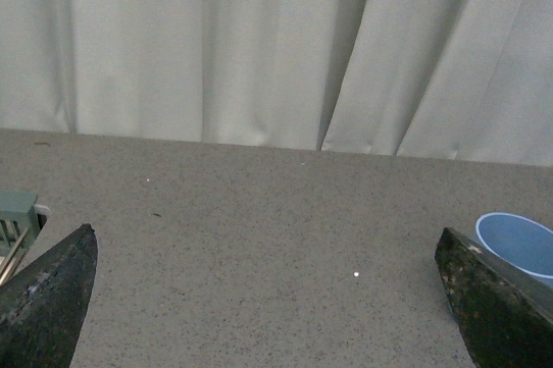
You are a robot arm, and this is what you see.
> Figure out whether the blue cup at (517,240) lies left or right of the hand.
right
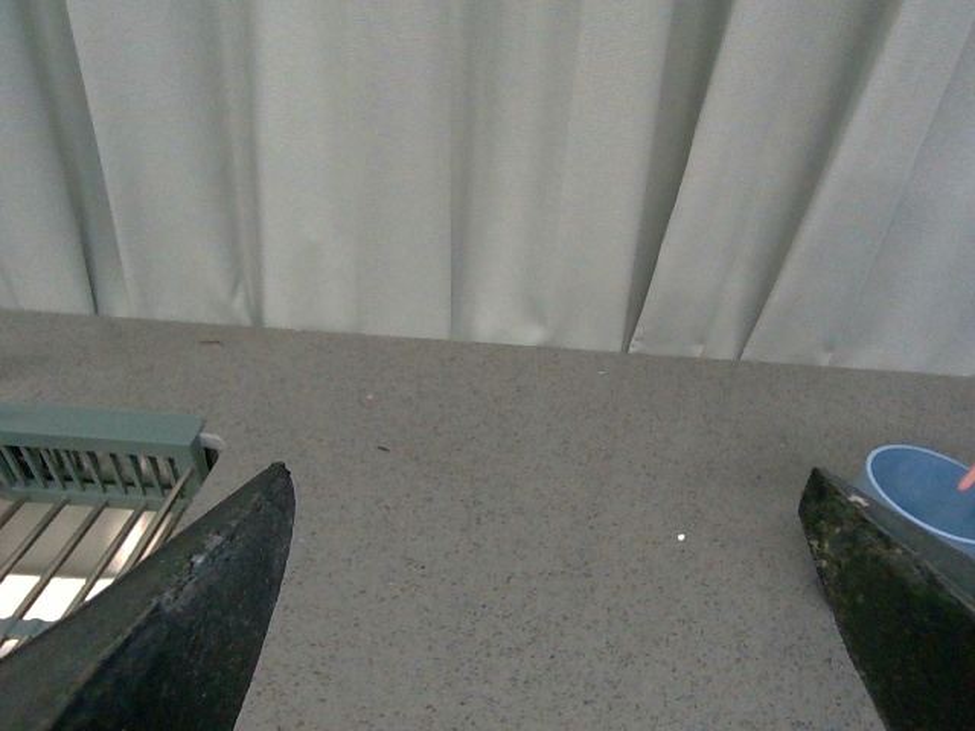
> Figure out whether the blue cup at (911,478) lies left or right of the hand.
right
